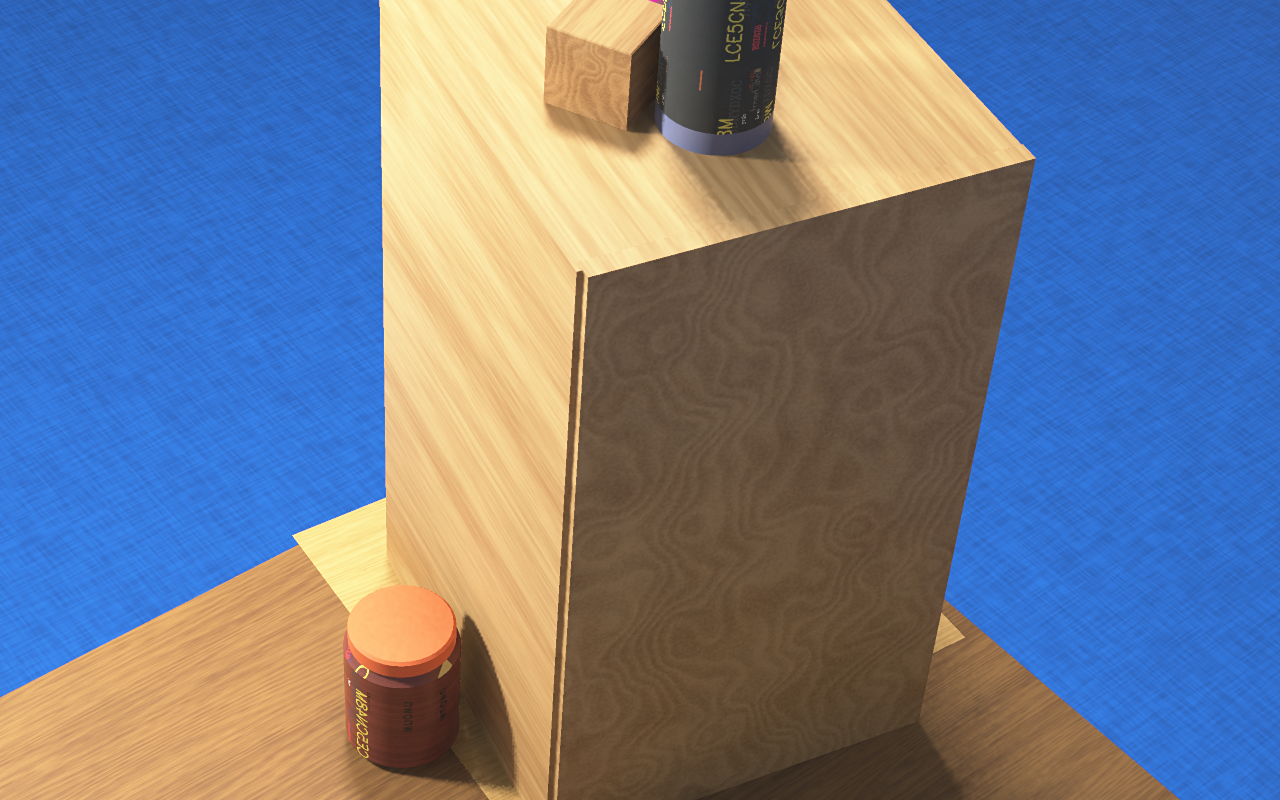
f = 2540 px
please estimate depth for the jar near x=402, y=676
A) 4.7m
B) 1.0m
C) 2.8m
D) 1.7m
D
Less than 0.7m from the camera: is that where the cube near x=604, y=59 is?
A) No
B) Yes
A
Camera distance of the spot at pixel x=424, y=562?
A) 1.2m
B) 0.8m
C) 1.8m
C
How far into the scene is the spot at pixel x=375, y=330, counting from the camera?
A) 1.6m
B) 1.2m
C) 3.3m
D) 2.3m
C
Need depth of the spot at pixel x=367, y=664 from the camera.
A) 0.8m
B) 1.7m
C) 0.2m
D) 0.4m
B
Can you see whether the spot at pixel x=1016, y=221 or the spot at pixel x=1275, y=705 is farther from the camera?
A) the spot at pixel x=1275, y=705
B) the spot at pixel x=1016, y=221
A
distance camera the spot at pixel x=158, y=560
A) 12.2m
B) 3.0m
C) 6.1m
B
